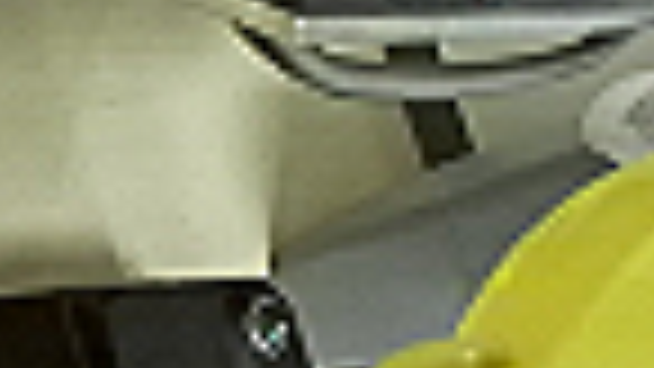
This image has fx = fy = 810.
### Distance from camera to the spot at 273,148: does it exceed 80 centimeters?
Yes

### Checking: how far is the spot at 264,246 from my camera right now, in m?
Approx. 1.229 meters

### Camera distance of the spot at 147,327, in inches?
Approx. 28.1 inches

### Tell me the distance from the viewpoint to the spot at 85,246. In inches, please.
Approx. 39.5 inches

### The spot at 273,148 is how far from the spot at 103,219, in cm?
Approx. 35.8 centimeters

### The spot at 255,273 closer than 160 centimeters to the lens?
Yes

